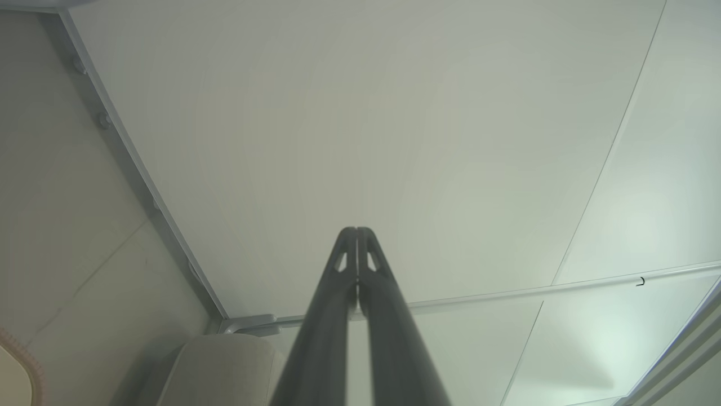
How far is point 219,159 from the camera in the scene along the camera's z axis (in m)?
0.606

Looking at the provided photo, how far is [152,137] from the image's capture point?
0.574 m

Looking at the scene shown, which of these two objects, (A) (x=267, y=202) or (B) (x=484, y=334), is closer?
(A) (x=267, y=202)

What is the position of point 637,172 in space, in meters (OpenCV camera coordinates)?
(0.635, -0.050, 0.594)

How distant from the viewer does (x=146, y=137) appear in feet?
1.888

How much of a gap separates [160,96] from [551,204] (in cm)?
89.6

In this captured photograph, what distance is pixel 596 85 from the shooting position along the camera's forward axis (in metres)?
0.497

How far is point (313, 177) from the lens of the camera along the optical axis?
63.3cm

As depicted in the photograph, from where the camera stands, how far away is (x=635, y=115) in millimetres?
524

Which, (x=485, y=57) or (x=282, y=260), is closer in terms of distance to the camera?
(x=485, y=57)

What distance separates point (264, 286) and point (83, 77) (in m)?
0.677

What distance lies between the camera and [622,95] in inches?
19.86

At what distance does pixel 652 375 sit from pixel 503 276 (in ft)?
3.309

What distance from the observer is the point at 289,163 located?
61.3 cm

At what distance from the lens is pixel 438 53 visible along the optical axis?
0.484 m

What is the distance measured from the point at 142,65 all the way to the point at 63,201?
295mm

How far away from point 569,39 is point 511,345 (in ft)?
3.168

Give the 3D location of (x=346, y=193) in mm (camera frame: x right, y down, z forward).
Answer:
(-30, -2, 656)

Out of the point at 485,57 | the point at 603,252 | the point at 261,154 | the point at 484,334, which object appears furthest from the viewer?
the point at 484,334

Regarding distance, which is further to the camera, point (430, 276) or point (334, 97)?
point (430, 276)

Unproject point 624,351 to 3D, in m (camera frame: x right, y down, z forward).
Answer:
(1.033, 0.609, 0.995)

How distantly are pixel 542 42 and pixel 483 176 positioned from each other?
276mm

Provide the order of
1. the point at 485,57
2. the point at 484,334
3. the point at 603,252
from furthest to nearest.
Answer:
the point at 484,334
the point at 603,252
the point at 485,57
